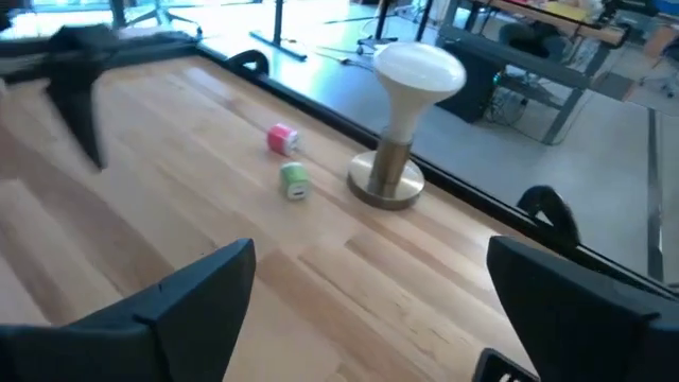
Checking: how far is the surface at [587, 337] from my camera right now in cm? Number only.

7.0

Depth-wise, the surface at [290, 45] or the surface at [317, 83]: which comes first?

surface at [317, 83]

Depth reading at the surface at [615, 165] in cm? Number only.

290.5

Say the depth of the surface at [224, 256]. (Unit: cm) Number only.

8.8

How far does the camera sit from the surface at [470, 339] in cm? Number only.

31.0

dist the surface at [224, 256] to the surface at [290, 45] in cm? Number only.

385.9

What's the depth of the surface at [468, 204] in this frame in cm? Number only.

47.2

